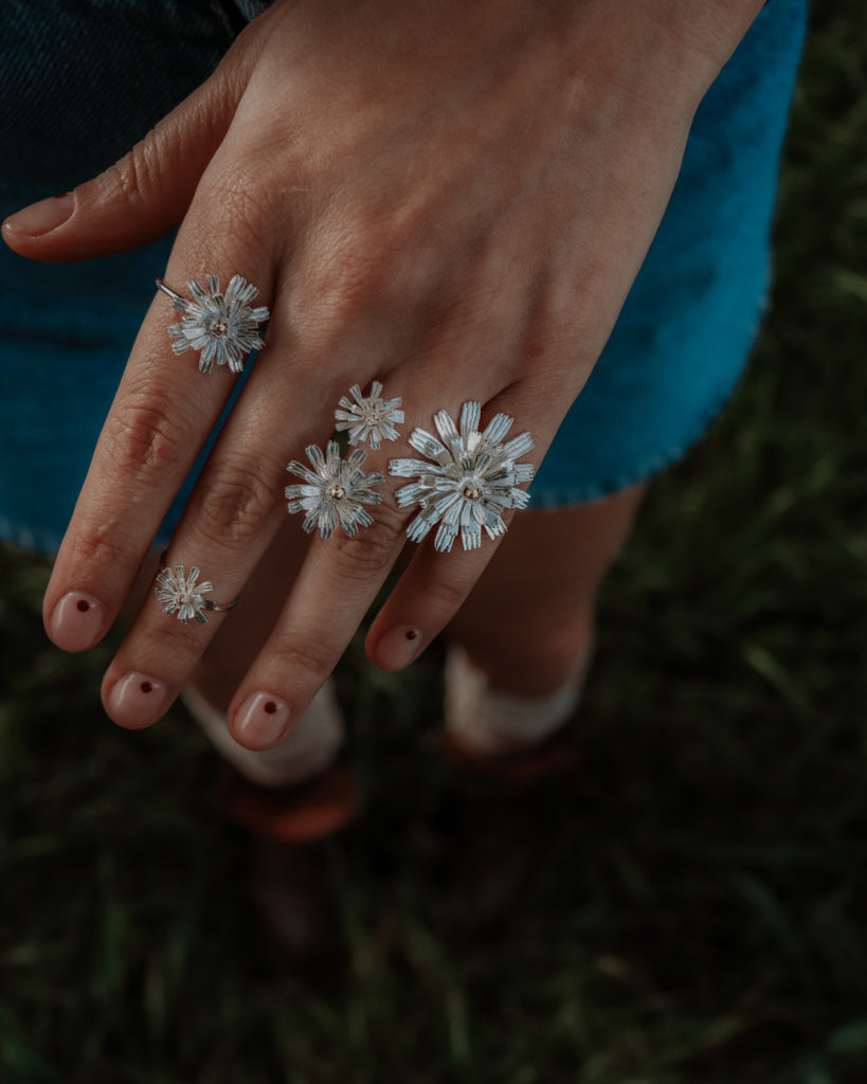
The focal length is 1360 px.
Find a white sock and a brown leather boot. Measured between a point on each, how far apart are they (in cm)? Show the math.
White sock: at (289, 752), depth ≈ 103.6 cm
Brown leather boot: at (498, 827), depth ≈ 130.2 cm
Offset across the image ≈ 20.6 cm
Depth offset = 130.2 − 103.6 = 26.6 cm
Total distance = √(offset across the image² + depth offset²) = √(20.6² + 26.6²) = 33.6 cm
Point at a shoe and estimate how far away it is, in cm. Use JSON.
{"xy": [291, 864], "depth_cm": 124.5}
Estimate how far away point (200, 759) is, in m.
1.360
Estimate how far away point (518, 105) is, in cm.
66.8
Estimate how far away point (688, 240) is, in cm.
81.8
